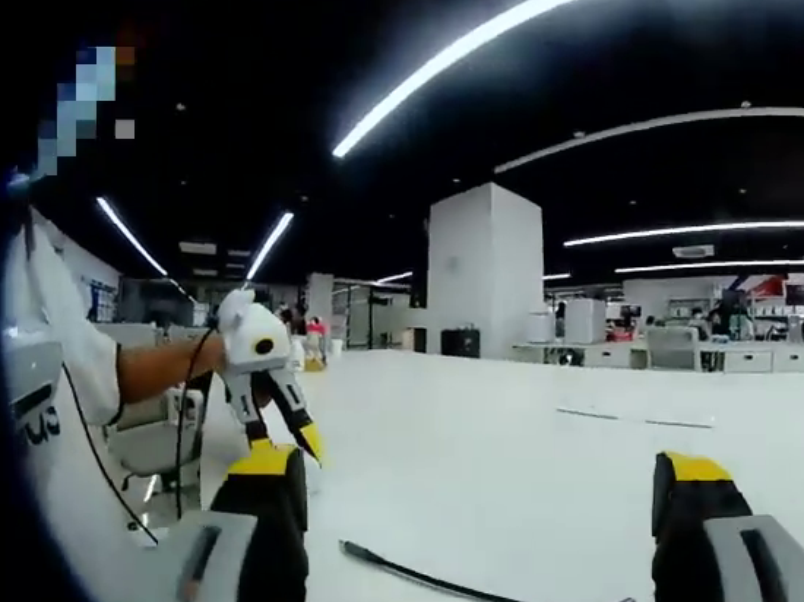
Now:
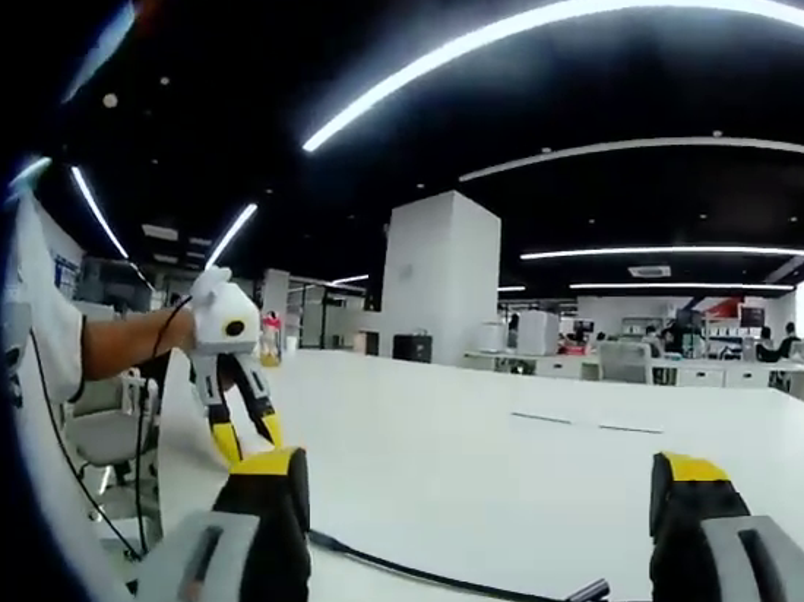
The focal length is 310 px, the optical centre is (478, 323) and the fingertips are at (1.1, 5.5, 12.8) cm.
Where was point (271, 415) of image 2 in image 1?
[309, 426]
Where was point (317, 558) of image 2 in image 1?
[350, 568]
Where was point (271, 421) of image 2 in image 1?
[309, 432]
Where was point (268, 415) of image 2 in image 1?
[306, 426]
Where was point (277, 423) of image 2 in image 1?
[315, 433]
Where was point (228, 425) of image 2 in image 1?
[266, 441]
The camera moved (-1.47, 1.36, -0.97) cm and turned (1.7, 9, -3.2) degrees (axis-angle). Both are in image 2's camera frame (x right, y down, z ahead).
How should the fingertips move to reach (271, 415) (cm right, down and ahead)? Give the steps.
Same point in image 1: (309, 426)
Lens distortion: too large to triangulate
Depth ~ 25.7 cm
Right of the camera ~ -21.5 cm
Down from the camera ~ 9.6 cm
Offset = (right, down, depth) - fingertips = (-21.5, 9.6, 25.7) - (1.1, 5.5, 12.8) = (-22.6, 4.1, 12.9) cm
Between the fingers? no
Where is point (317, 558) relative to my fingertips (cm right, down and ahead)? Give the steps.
Same point in image 1: (350, 568)
Lens distortion: large, but it mostly cancels out here
Corrected for the turn = (350, 568) rotated by (-1.7, -9, 3.2) degrees = (268, 596)
Disparity in x = 268 - 317 = -49 px
Pixels from centre = 268 - 478 = -210 px
Depth = (focal length * move right - pixels from centre * move ahead) / disparity = (310 * (-1.47) - (-210) * (-0.97)) / (-49) = (-455.7 - 203.7) / (-49) = -659.4 / (-49) = 13.5 cm
Right of the camera ~ -10.4 cm
Down from the camera ~ 15.3 cm
Offset = (right, down, depth) - fingertips = (-10.4, 15.3, 13.5) - (1.1, 5.5, 12.8) = (-11.5, 9.8, 0.7) cm
Between the fingers? no
